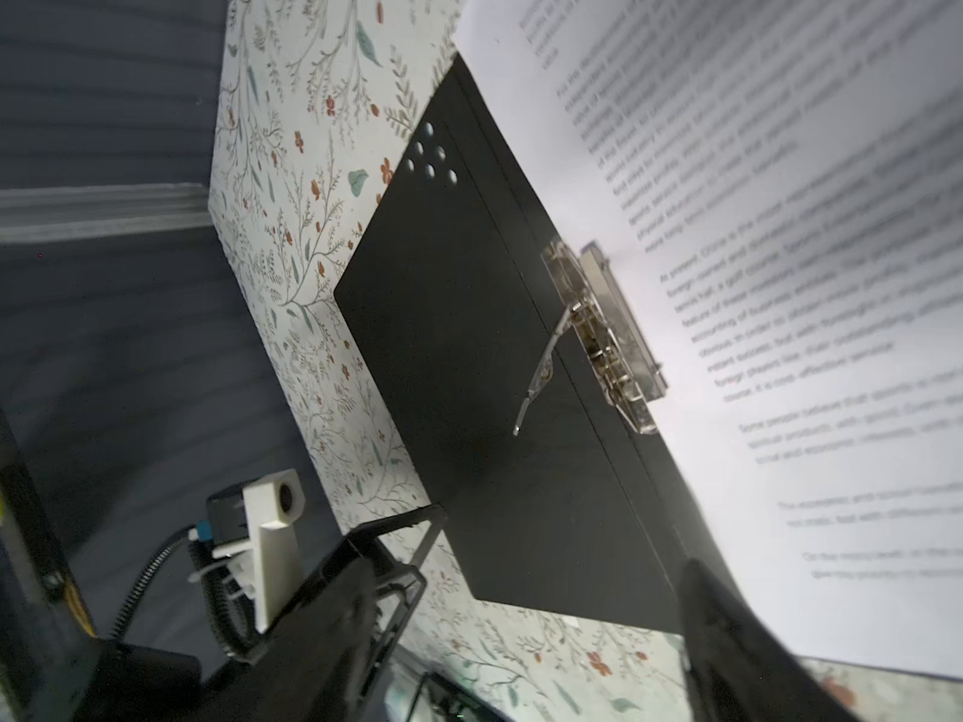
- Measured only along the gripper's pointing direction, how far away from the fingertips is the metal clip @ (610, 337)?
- 4.5 in
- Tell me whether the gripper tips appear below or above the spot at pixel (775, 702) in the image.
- above
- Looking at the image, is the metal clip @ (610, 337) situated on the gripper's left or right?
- right
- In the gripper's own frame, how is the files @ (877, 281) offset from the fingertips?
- right 4.2 in, then up 2.0 in, then forward 2.2 in
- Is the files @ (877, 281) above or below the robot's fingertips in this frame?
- above
